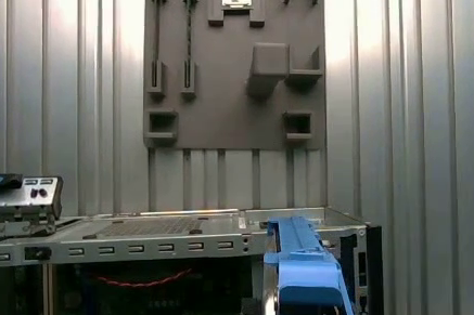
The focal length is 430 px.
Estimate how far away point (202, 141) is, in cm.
49.0
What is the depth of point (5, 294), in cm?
44.8
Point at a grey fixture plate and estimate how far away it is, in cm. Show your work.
Location: (201, 106)
Edge pixels: (146, 55), (324, 56)
Size in the image = √((324 − 146)² + (56 − 55)²) = 178 px
Real size ≈ 20.0 cm
Distance from the camera = focal length × real size / size in the image = 430 × 20.0 / 178 = 48.3 cm
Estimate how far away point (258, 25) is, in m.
0.495
